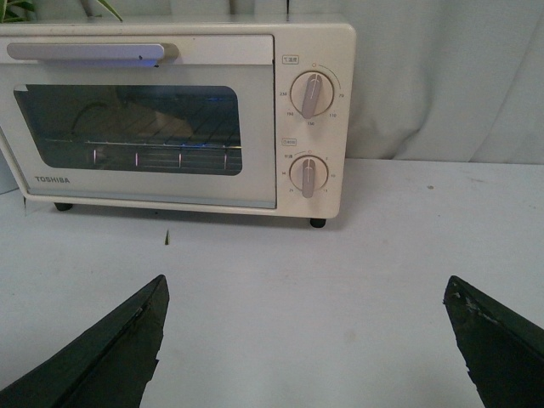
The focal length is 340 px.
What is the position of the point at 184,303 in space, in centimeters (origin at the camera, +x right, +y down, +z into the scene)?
(-7.4, 8.1, 28.7)

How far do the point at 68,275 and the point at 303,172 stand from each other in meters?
0.239

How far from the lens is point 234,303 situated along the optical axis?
286mm

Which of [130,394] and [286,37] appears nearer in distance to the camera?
[130,394]

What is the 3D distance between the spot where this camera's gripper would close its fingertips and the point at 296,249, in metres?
0.247

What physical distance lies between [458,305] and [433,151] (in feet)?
1.567

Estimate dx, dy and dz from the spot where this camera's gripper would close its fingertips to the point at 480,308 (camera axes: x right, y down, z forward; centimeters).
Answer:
(4.4, 0.2, -1.7)

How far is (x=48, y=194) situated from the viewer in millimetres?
373

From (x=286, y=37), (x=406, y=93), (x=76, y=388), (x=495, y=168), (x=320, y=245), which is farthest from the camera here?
(x=495, y=168)

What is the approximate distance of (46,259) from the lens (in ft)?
1.092

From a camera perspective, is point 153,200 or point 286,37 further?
point 153,200

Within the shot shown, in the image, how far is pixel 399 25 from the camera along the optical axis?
16.51 inches

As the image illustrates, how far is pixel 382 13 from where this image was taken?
0.415 metres

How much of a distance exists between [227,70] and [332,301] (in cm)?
21.2

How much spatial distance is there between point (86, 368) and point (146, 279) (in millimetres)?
261

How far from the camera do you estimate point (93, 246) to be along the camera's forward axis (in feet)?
1.148

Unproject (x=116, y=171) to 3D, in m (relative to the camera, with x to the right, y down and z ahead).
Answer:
(-0.161, -0.038, 0.348)

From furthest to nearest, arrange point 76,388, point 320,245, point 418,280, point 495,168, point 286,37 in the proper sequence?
point 495,168
point 320,245
point 418,280
point 286,37
point 76,388

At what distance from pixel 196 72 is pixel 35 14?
33.0 centimetres

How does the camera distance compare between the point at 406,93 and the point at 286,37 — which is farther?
the point at 406,93

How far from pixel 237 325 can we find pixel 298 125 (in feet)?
0.570

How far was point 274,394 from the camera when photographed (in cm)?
22.1

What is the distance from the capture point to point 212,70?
10.98 inches

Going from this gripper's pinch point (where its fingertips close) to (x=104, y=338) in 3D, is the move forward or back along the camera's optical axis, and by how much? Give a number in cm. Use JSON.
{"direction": "back", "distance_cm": 2.9}

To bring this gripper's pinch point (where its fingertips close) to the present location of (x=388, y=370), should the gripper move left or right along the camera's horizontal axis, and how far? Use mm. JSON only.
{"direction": "right", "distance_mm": 73}

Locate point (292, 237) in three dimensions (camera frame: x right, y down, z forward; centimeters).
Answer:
(2.2, 3.1, 36.3)

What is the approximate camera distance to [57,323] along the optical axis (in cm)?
27.0
